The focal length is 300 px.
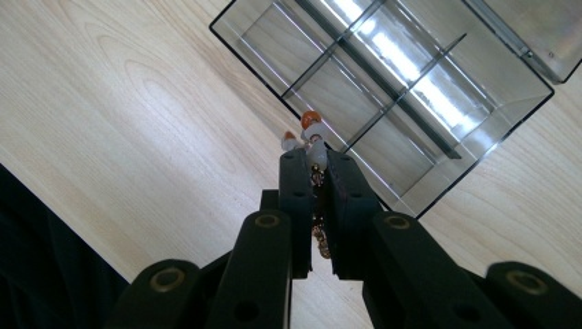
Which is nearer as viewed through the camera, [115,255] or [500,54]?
[500,54]

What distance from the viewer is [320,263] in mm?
241

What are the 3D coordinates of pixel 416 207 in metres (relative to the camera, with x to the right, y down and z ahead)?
(0.091, 0.030, 0.212)

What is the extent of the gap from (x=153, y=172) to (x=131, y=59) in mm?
91

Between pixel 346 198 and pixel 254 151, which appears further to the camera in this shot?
pixel 254 151

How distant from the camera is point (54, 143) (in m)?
0.245

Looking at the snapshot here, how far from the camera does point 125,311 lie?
50 millimetres

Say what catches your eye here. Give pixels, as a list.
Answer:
- beaded chain (312,140)

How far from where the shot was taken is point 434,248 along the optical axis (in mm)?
63

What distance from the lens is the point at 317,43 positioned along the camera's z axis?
0.741ft

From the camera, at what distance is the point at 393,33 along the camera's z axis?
22.1 cm

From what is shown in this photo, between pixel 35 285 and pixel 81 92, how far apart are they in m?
0.190

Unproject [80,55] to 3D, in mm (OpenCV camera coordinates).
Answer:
(-169, -89, 238)

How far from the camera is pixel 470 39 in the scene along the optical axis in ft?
0.714

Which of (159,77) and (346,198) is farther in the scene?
(159,77)

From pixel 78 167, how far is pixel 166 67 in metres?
0.112

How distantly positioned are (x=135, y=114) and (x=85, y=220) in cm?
10.0

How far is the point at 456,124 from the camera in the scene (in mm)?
226
